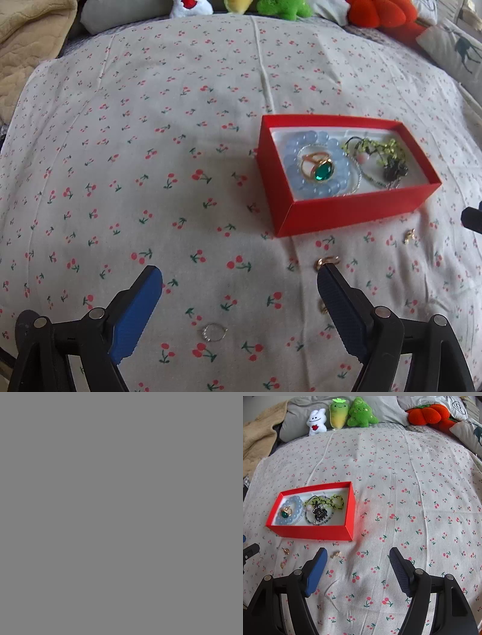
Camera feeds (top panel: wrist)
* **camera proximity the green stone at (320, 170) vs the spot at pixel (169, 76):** The green stone at (320, 170)
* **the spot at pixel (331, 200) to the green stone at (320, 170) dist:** 34 mm
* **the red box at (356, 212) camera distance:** 168 mm
